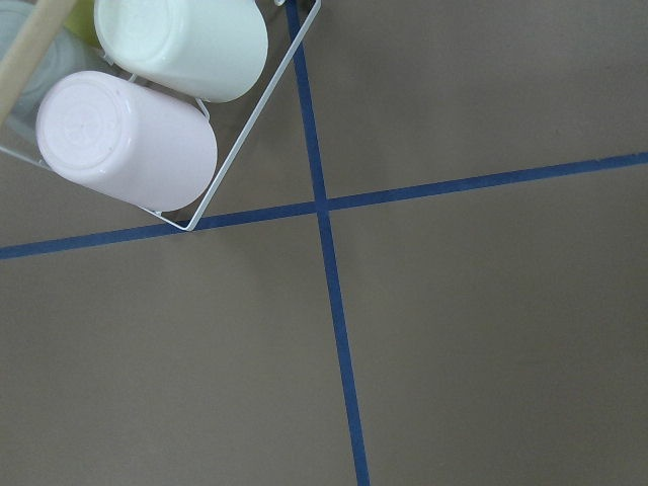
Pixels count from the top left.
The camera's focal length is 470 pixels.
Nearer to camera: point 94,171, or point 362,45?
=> Point 94,171.
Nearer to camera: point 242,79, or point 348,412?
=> Point 242,79.
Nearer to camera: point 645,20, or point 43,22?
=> Point 43,22.
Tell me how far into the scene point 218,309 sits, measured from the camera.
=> Approx. 39.0 cm.
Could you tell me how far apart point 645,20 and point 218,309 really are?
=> Approx. 43.8 cm.
